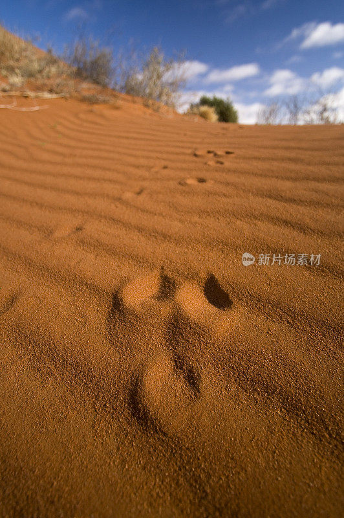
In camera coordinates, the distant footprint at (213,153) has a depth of 72 cm.
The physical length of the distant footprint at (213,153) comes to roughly 9 cm.
